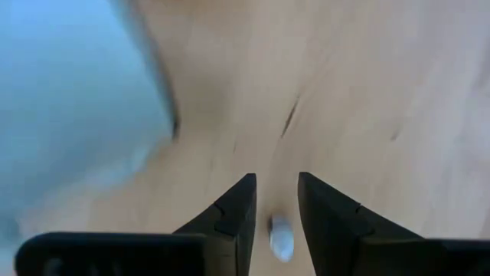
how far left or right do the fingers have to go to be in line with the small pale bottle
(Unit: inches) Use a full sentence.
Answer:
To line the gripper up with the small pale bottle, it needs to move 0.8 inches to the right.
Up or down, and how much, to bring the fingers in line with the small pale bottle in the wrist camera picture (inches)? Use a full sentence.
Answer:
In the gripper's own frame, the small pale bottle's up/down displacement from the approach line is 3.9 inches down.
